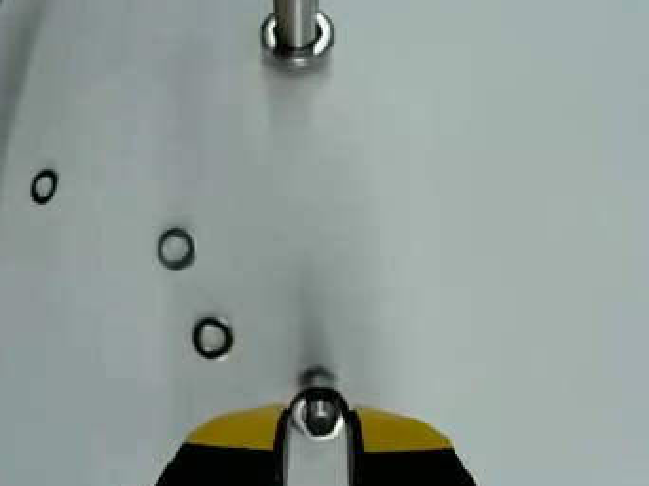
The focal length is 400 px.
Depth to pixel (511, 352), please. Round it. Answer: The depth of pixel (511, 352) is 18 centimeters.
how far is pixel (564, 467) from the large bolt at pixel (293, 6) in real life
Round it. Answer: In the real scene, the large bolt at pixel (293, 6) and pixel (564, 467) are separated by 27 centimeters, point to point.
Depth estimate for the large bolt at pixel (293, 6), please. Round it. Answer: Along the camera's viewing axis, the large bolt at pixel (293, 6) is 15 centimeters out.
